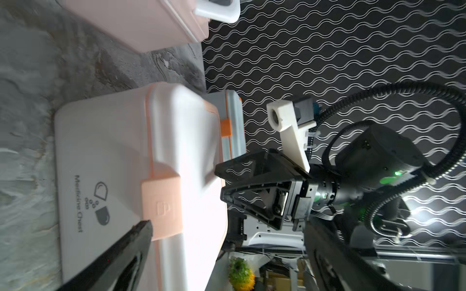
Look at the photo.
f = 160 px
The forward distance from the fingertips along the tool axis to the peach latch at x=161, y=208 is 3.3 cm.
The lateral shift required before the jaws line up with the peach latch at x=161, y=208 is 5.7 cm to the left.
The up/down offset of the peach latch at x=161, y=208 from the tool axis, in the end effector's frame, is 2.1 cm down.
